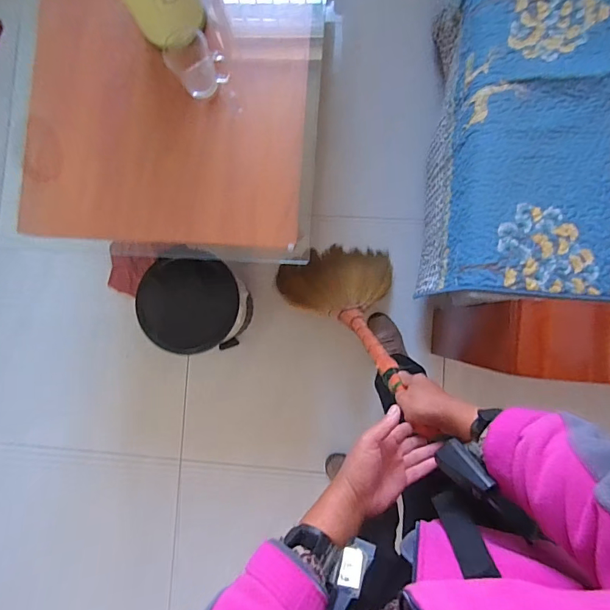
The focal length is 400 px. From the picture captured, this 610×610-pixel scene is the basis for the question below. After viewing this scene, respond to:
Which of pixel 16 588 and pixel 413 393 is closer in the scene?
pixel 413 393

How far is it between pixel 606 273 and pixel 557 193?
0.580 feet

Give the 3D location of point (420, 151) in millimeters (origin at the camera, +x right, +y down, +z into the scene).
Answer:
(391, -521, 1358)

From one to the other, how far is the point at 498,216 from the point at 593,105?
277 mm

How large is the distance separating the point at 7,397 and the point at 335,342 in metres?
1.07

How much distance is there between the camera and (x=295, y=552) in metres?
0.38

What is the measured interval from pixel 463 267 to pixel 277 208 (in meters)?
0.40

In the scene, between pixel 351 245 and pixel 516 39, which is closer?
pixel 516 39

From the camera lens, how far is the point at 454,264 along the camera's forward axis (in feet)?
2.81

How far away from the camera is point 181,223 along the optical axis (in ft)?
2.60

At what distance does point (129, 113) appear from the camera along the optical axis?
2.688 ft

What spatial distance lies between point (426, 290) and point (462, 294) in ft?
0.49

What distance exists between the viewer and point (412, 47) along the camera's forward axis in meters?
1.22

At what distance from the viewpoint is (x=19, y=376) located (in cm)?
130.0

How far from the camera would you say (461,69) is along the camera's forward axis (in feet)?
2.90

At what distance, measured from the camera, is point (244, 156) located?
80.6 centimetres

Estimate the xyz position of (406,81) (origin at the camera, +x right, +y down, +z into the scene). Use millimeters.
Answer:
(324, -718, 1283)

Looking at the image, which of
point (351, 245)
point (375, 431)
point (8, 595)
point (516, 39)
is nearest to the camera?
point (375, 431)

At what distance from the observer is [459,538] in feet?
1.34

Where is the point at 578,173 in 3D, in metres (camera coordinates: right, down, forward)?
(0.527, -0.254, 0.771)

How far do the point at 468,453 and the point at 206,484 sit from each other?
1007mm

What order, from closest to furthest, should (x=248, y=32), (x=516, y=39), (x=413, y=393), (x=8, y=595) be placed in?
(x=413, y=393)
(x=516, y=39)
(x=248, y=32)
(x=8, y=595)

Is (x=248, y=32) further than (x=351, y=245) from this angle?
No
